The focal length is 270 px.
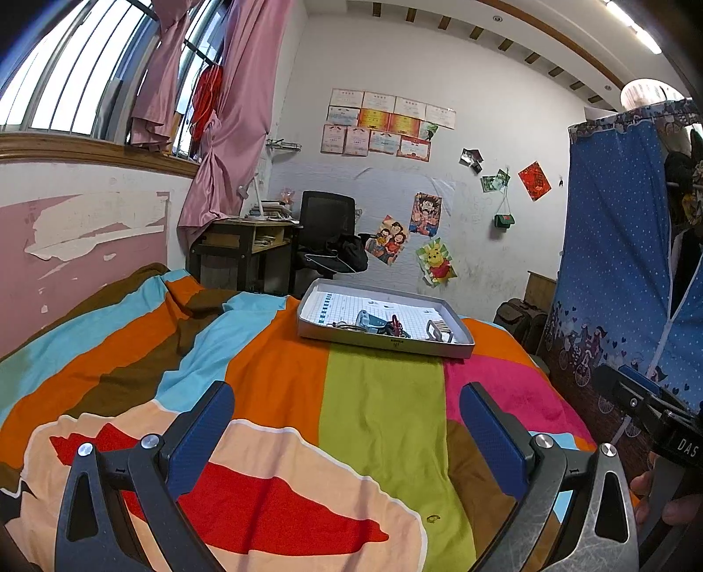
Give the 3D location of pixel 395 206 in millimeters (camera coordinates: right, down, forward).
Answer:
(409, -856, 2179)

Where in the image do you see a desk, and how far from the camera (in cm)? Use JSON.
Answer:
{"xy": [244, 251], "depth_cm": 117.9}

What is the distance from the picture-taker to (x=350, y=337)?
1.561 ft

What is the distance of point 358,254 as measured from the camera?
6.035 ft

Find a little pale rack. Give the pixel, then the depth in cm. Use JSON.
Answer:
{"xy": [437, 330], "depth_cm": 49.2}

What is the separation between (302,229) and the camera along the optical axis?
1.937m

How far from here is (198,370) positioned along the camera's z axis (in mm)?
443

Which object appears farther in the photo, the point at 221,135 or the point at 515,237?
the point at 515,237

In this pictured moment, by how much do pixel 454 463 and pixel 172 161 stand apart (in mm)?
1398

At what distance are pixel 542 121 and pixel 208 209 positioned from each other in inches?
126.27

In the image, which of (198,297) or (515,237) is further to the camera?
(515,237)

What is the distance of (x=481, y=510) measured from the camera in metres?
0.249

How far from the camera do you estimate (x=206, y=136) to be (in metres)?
1.078

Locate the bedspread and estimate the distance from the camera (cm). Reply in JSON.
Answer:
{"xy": [382, 409], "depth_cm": 40.4}

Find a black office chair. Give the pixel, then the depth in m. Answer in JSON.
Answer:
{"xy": [327, 229], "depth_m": 2.003}

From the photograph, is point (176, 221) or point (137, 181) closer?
point (137, 181)

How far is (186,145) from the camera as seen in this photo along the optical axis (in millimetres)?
1006

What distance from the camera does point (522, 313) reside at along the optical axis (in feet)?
4.367

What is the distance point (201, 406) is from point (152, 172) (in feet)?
3.846

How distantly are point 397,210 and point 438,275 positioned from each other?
2.222 feet

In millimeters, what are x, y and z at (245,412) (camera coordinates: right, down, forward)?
(-148, 153, 353)

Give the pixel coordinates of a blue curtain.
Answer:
(615, 264)

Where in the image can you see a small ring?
(433,519)
